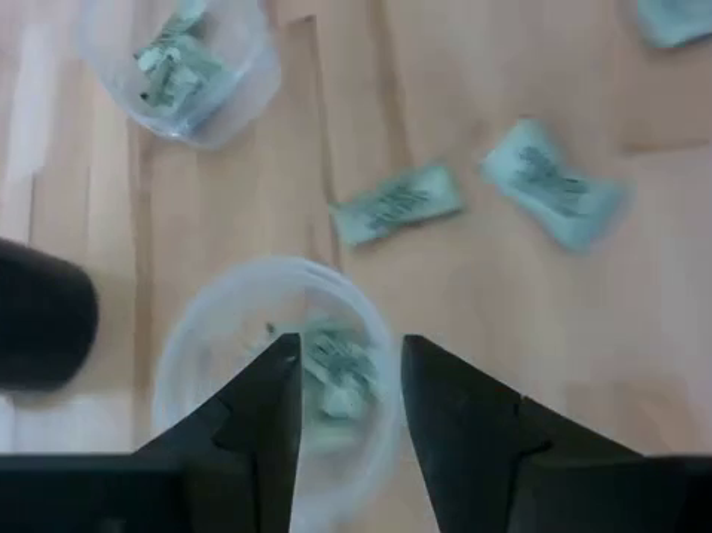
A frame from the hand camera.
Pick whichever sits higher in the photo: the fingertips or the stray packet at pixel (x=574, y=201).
The stray packet at pixel (x=574, y=201) is higher in the photo.
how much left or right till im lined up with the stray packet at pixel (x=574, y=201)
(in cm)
About 10.4 centimeters to the right.
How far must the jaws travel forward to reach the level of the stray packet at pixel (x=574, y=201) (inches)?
4.2 inches or so.
